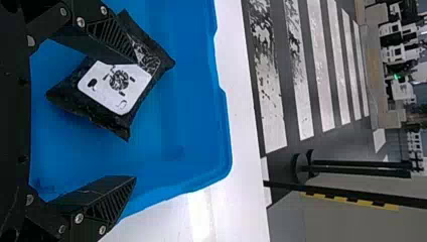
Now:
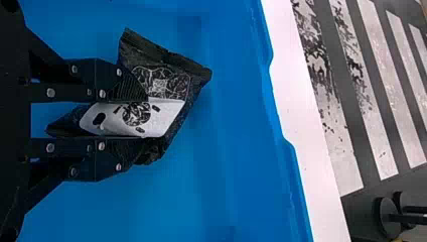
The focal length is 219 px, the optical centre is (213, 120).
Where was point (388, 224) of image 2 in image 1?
[300, 173]
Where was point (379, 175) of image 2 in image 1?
[299, 137]
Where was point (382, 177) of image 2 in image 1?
[301, 138]
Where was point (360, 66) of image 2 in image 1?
[298, 41]
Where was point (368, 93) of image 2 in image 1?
[301, 67]
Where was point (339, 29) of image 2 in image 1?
[286, 4]
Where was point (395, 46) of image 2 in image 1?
[328, 28]
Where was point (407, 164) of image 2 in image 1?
[321, 129]
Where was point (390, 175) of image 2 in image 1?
[307, 137]
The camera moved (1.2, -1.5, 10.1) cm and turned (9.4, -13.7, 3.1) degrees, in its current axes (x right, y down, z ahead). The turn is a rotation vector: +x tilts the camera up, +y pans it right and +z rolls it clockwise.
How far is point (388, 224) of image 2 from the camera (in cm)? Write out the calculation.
Same point in image 1: (300, 173)
Lens distortion: small
Without the rotation = (300, 173) rotated by (-9.4, 13.7, -3.1) degrees = (381, 217)
Disparity in x = 381 - 388 = -7 px, too small to triangulate
Depth by eye ≈ 173.1 cm
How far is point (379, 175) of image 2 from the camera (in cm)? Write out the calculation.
Same point in image 1: (299, 137)
Lens distortion: small
Without the rotation = (299, 137) rotated by (-9.4, 13.7, -3.1) degrees = (373, 172)
Disparity in x = 373 - 379 = -6 px, too small to triangulate
Depth by eye ≈ 188.1 cm
